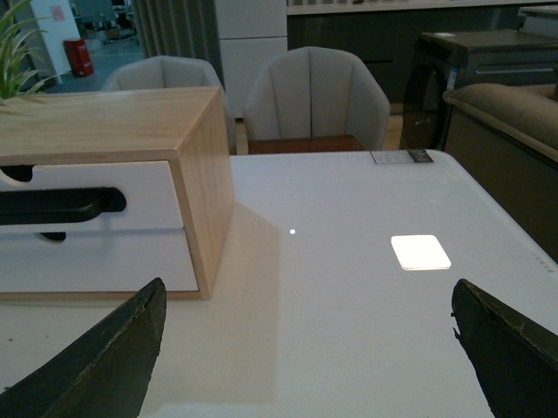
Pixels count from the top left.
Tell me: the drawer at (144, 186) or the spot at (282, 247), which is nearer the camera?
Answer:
In the depth comparison of the drawer at (144, 186) and the spot at (282, 247), the closer one is the drawer at (144, 186).
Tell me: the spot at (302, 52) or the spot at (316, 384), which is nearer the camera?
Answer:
In the depth comparison of the spot at (302, 52) and the spot at (316, 384), the closer one is the spot at (316, 384).
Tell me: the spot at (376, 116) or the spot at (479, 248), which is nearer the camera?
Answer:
In the depth comparison of the spot at (376, 116) and the spot at (479, 248), the closer one is the spot at (479, 248).
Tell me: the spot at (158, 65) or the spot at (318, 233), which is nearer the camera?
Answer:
In the depth comparison of the spot at (158, 65) and the spot at (318, 233), the closer one is the spot at (318, 233).
